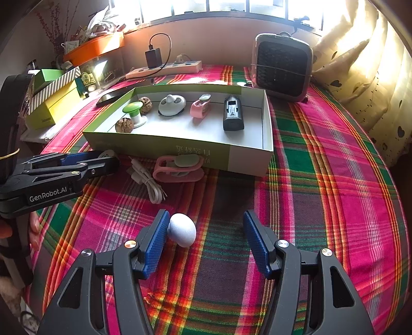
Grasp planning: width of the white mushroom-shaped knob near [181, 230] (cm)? It's about 2.1 cm across.
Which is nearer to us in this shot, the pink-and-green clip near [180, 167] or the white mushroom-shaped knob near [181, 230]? The white mushroom-shaped knob is closer to the camera.
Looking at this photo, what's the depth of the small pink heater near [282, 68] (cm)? Around 21.6 cm.
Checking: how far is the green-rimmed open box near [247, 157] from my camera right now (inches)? That's 5.4 in.
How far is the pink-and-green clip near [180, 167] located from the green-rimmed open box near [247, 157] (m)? Just about 0.060 m.
